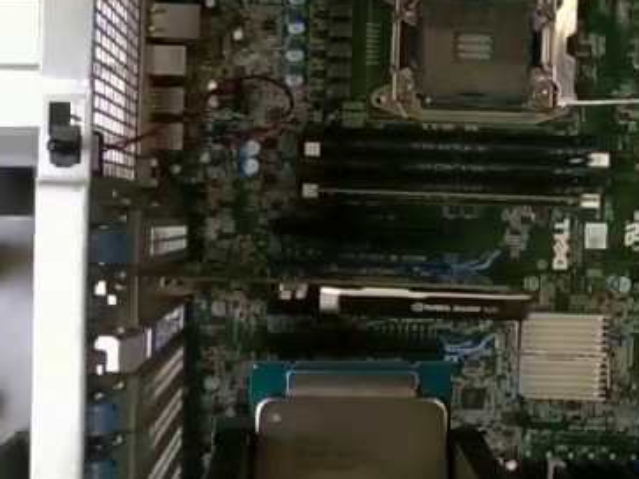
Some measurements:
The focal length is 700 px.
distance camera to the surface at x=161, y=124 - 34 centimetres
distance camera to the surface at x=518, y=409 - 37 centimetres
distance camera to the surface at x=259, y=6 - 36 centimetres
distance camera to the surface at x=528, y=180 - 36 centimetres
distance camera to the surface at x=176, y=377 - 34 centimetres
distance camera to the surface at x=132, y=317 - 26 centimetres
